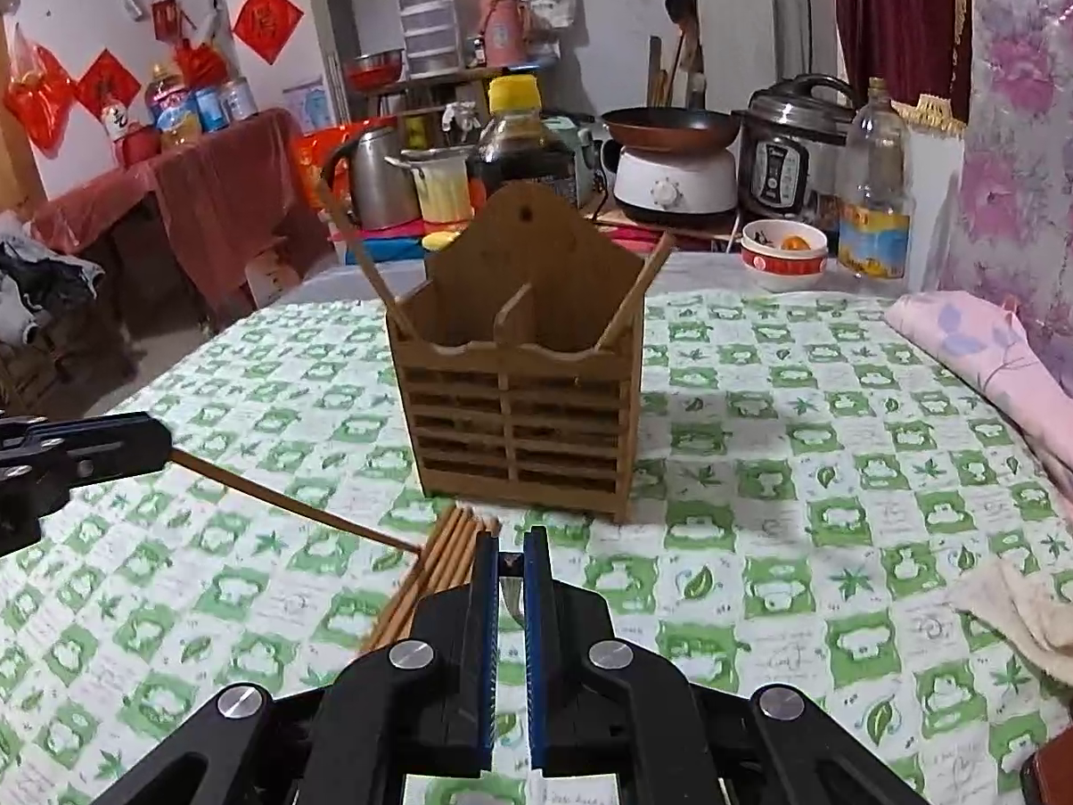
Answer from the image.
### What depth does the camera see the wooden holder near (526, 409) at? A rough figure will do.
I'd estimate 32cm.

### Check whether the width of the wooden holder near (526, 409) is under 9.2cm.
no

